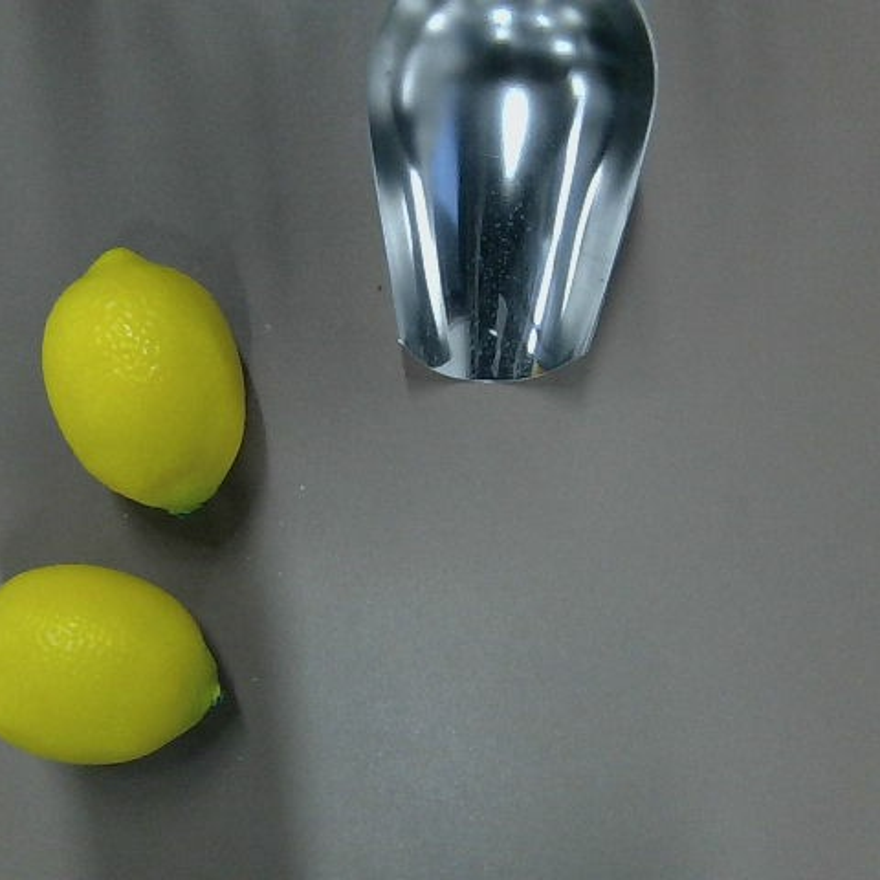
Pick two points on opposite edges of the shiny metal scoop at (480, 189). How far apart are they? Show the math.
True size ≈ 9.2 cm
Edge pixels: (378, 189), (635, 189)
Size in pixels = 635 − 378 = 257 px
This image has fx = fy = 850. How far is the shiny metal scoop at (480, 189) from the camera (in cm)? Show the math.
Depth = focal length × true size ÷ size in pixels = 850 × 9.2 ÷ 257 = 30.4 cm
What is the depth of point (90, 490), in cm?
34.1
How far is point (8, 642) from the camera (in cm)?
28.6
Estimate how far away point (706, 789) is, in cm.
34.9
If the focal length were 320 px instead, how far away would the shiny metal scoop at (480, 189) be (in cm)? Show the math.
Depth = focal length × true size ÷ size in pixels = 320 × 9.2 ÷ 257 = 11.5 cm
